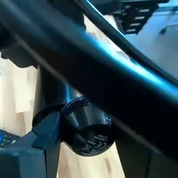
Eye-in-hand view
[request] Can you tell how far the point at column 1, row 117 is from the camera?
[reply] 41.0 centimetres
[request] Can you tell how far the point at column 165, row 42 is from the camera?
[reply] 170.7 centimetres
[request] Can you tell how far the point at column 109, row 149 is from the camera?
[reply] 7.6 centimetres
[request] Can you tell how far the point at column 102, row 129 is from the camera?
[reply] 8.7 centimetres
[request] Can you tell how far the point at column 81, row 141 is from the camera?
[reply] 8.6 centimetres
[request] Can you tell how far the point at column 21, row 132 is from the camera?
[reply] 41.0 centimetres
